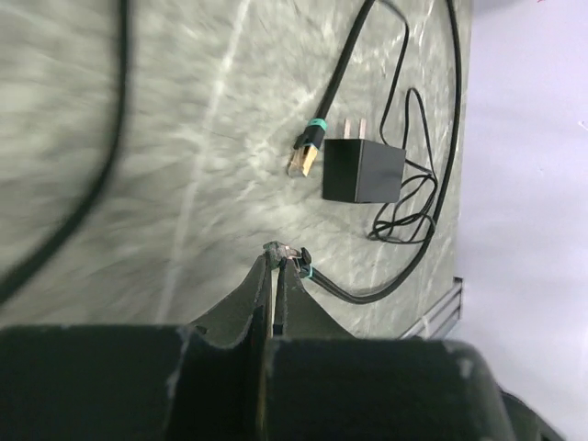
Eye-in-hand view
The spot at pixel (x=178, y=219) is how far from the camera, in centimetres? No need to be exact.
It's 18 centimetres away.
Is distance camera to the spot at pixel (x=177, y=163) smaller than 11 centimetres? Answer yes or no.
no
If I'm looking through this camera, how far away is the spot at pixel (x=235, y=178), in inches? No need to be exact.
Around 8 inches.
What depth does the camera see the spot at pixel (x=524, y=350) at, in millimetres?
Maybe 553 millimetres.
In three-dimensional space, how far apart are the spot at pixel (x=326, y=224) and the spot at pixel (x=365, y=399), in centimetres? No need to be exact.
That's roughly 24 centimetres.
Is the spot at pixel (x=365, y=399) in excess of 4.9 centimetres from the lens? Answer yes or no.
no
